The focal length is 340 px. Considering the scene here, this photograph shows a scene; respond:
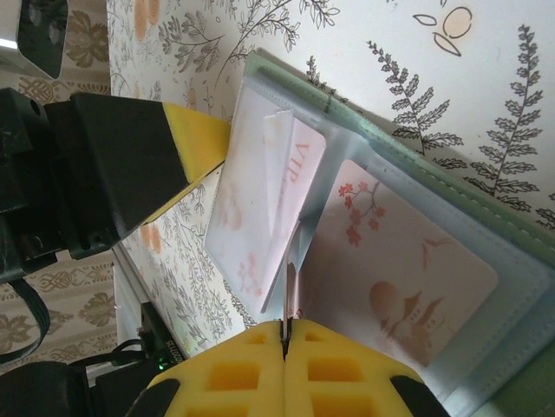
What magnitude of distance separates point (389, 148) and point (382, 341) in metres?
0.058

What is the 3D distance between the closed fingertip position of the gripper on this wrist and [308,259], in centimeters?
3.4

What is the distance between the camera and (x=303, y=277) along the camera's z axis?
124 mm

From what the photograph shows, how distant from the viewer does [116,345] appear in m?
0.613

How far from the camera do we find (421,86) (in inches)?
3.72

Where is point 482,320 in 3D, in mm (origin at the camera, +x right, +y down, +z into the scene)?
(49, 27, 81)

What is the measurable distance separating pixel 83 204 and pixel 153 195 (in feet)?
0.096

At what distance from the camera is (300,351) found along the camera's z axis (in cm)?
7.2

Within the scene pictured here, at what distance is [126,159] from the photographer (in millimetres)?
136

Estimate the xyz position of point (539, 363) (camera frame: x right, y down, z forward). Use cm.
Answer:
(5.9, 3.5, 7.6)

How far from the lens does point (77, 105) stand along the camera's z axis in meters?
0.130

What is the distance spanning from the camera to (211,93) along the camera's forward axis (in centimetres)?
20.1

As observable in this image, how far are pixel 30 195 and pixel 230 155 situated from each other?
78mm

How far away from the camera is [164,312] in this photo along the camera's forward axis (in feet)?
1.106

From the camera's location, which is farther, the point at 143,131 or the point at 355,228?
the point at 143,131

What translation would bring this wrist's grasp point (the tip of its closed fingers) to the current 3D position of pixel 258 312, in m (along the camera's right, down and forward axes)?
(-0.011, 0.010, 0.057)

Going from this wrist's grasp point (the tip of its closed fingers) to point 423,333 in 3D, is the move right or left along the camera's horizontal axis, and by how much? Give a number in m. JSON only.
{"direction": "right", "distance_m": 0.038}

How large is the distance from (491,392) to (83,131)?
158mm

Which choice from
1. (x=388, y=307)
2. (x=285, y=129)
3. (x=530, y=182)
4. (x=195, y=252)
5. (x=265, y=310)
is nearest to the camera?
(x=530, y=182)

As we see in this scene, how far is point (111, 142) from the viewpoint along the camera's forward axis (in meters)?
0.134

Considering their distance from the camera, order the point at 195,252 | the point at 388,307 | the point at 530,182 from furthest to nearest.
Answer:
the point at 195,252, the point at 388,307, the point at 530,182

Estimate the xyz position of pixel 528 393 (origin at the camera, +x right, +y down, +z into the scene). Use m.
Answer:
(0.058, 0.043, 0.078)

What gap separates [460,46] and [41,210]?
15.6 cm

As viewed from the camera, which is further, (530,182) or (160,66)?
(160,66)

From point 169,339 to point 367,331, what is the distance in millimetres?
268

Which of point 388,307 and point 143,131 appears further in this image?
point 143,131

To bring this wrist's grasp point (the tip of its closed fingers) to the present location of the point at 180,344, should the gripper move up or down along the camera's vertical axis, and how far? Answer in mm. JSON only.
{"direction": "down", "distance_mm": 88}
